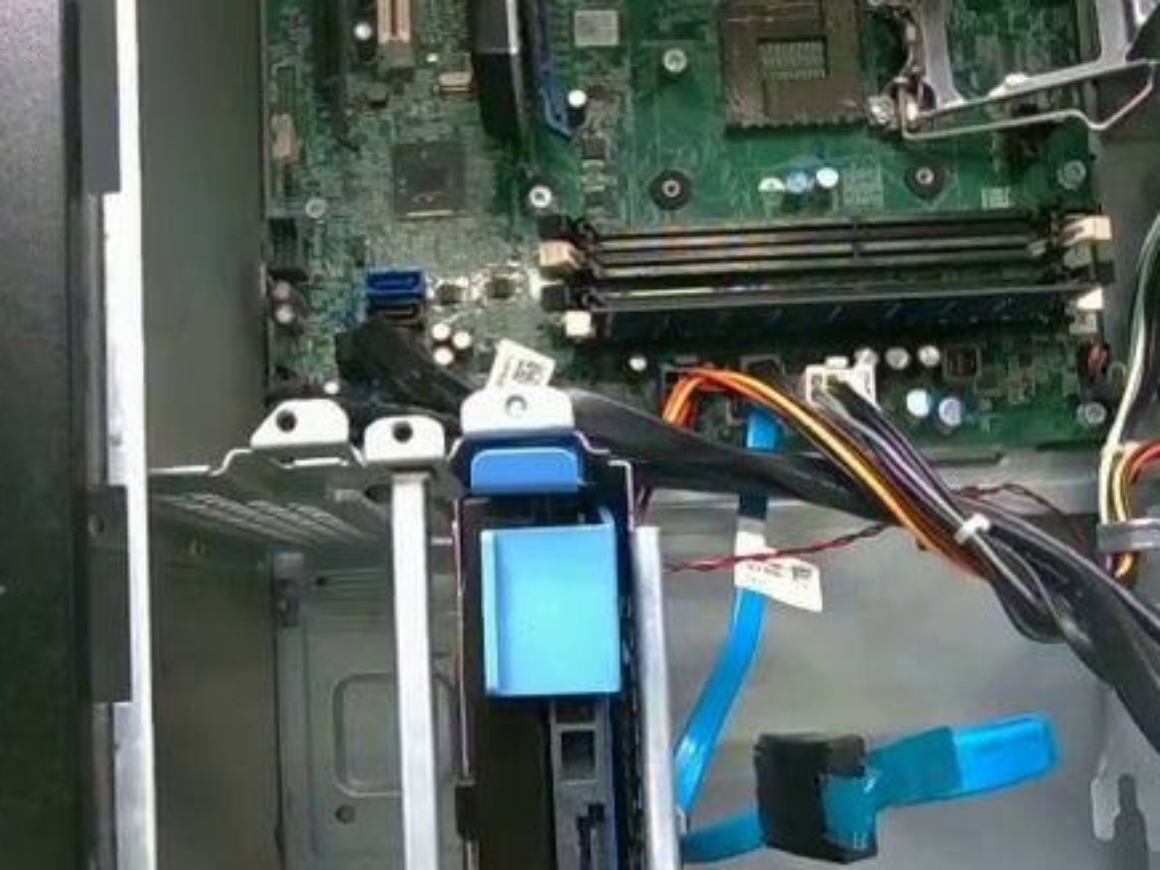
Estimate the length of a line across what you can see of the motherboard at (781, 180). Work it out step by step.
True size ≈ 24.3 cm
Endpoints: (267, 180), (1092, 180)
Apparent size = 1092 - 267 = 825 px
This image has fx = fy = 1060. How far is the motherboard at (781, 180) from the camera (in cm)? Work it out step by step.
Distance = focal length * true size / apparent size = 1060 * 24.3 / 825 = 31.2 cm
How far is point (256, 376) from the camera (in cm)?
28.6
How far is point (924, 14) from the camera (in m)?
0.305
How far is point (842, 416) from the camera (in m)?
0.269
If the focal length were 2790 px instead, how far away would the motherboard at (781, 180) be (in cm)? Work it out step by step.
Distance = focal length * true size / apparent size = 2790 * 24.3 / 825 = 82.2 cm
